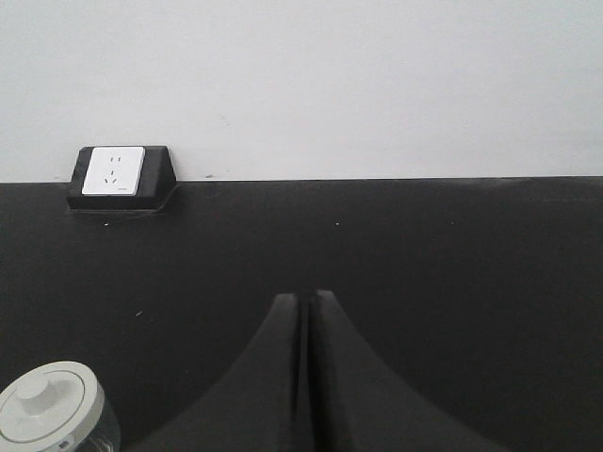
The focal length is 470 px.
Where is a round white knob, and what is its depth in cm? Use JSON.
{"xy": [36, 393], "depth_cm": 33.8}
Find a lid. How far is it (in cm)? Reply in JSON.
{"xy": [51, 407], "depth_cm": 34.6}
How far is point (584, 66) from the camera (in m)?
0.624
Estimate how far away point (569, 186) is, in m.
0.690
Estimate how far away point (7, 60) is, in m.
0.712
